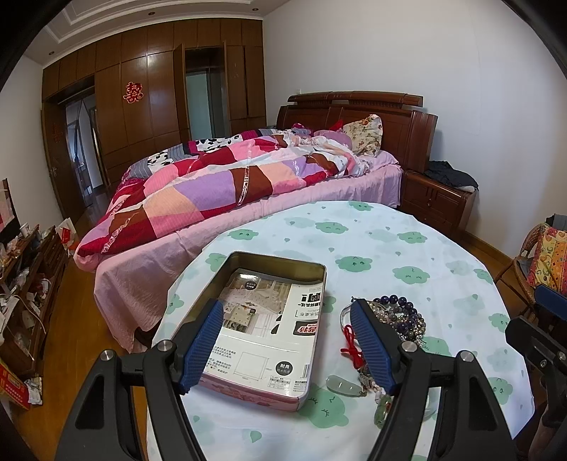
Is it the open pink tin box at [298, 277] or the spot at [365, 121] that's closer to the camera?
the open pink tin box at [298, 277]
Depth-wise, the spot at [279, 117] or the spot at [232, 322]: which comes first?
the spot at [232, 322]
How far does the spot at [232, 322] sit from the spot at [365, 121]?
1.81m
